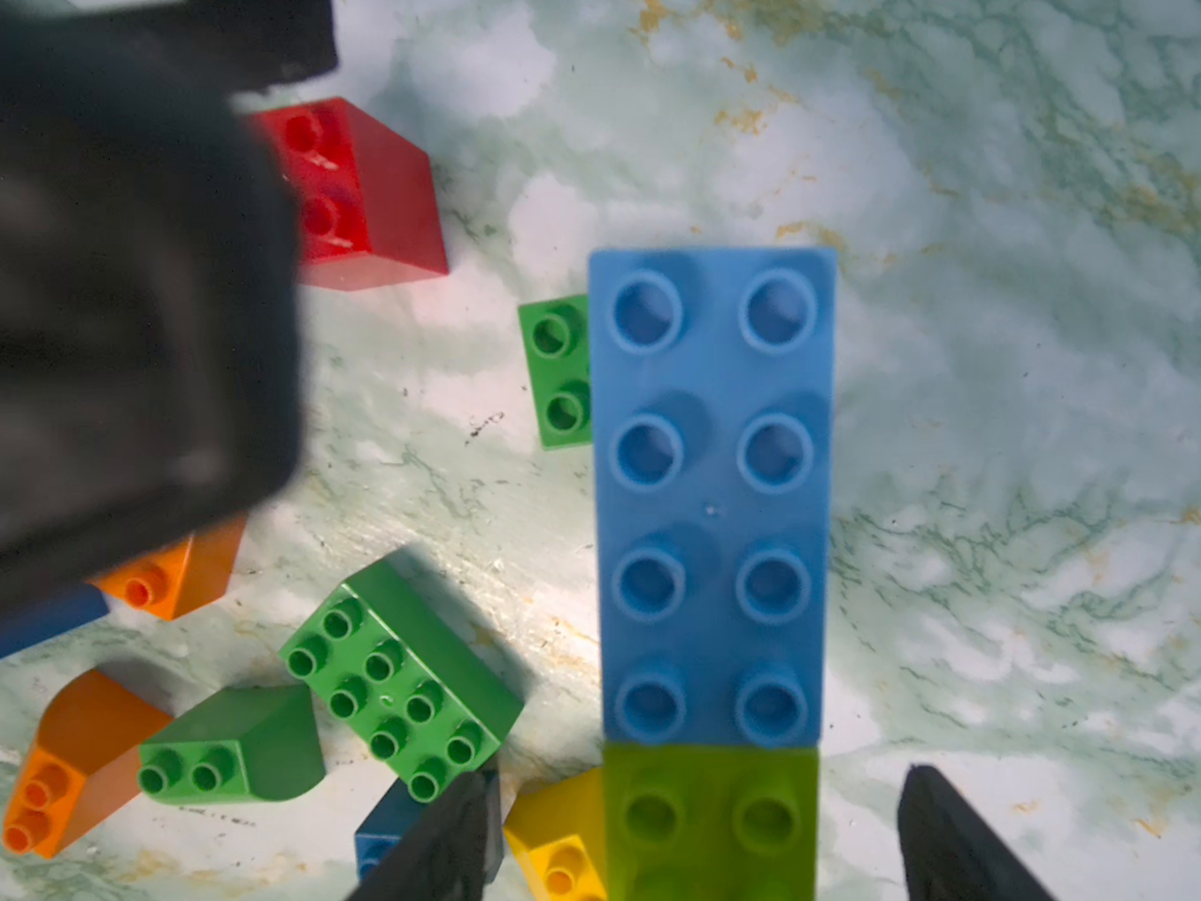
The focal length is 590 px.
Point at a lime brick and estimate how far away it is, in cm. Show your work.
Pixel: (712, 812)
Endpoints: (608, 875), (814, 879)
Span in the image = sqrt((814 - 608)^2 + (879 - 875)^2) = 206 px
Real span ≈ 3.0 cm
Distance = focal length * real span / span in the image = 590 * 3.0 / 206 = 8.6 cm
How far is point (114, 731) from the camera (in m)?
0.187
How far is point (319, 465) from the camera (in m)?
0.184
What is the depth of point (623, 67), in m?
0.161
